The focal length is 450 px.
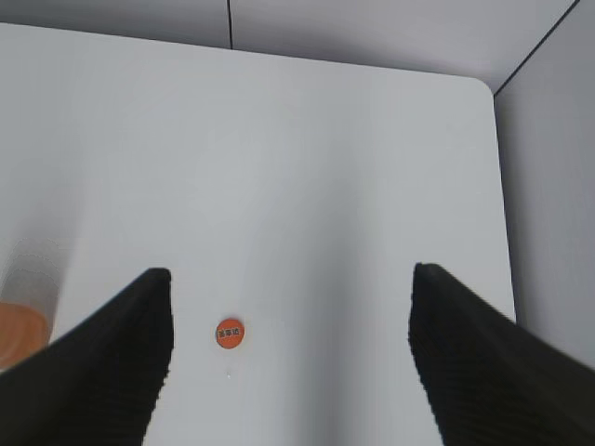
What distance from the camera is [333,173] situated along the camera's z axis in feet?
1.81

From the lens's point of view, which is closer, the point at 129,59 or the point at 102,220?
the point at 102,220

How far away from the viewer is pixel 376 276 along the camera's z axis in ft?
1.70

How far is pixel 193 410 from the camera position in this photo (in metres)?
0.46

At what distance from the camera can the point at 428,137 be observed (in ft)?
1.90

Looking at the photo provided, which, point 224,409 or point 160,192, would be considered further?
point 160,192

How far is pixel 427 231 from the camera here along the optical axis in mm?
540

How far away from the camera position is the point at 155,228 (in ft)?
1.69

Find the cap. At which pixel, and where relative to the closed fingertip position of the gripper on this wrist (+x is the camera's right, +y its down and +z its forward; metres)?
(230, 333), offset (-0.073, 0.110, 0.365)

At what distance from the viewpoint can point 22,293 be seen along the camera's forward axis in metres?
0.48

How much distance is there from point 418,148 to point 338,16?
207mm

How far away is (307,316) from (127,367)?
1.378 ft

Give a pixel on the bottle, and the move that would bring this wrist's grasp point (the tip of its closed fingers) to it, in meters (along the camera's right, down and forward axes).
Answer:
(17,337), offset (-0.263, 0.098, 0.308)

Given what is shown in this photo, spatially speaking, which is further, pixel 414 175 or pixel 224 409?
pixel 414 175

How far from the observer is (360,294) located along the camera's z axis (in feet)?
1.68

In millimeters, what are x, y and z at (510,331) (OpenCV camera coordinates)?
(39, 23, 86)

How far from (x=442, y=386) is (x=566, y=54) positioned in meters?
0.55

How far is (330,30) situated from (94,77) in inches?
12.33

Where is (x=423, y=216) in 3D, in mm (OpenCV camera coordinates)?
(148, 13, 545)
